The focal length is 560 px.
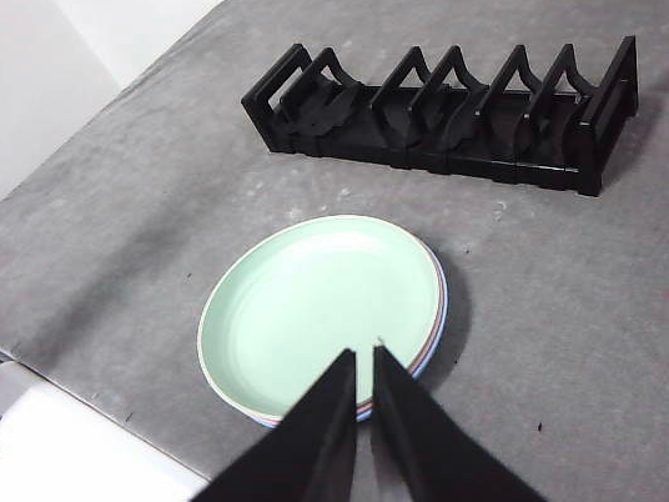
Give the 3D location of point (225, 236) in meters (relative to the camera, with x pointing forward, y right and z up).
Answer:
(0.631, -0.121, 0.016)

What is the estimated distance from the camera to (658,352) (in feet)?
1.20

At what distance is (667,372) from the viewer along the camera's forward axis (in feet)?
1.17

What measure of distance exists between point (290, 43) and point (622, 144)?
576mm

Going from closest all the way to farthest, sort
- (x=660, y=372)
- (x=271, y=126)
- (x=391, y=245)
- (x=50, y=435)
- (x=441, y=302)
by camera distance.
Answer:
(x=660, y=372) < (x=441, y=302) < (x=391, y=245) < (x=50, y=435) < (x=271, y=126)

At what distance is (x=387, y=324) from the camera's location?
1.481 feet

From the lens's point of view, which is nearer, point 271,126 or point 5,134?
point 271,126

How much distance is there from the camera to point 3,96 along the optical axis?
1.50m

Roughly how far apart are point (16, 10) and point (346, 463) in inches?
67.59

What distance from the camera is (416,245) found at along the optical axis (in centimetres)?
46.9

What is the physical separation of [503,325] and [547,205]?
126mm

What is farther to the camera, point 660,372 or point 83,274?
point 83,274

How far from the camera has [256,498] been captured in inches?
2.82

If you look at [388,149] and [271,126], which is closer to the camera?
[388,149]

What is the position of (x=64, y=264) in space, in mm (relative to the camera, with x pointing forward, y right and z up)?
(719, -334, -16)

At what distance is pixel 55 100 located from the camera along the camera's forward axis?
5.262 feet

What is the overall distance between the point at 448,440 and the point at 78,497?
0.48 m

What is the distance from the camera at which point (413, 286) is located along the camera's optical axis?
458 millimetres

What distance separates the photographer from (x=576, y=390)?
14.63 inches

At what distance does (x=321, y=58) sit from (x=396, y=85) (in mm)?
135

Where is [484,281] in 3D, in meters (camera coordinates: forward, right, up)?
(0.456, 0.123, -0.025)

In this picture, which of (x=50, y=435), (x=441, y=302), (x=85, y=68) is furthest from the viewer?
(x=85, y=68)

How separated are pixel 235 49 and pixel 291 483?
0.98m
